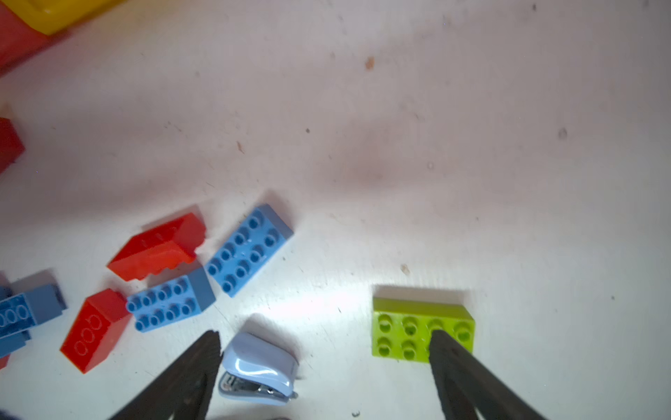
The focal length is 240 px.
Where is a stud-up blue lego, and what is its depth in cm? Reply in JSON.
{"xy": [262, 233], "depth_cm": 16.9}
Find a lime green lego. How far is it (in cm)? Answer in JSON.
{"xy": [406, 321], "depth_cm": 15.6}
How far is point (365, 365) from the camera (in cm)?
18.6
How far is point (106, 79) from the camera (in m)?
0.198
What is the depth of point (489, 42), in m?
0.146
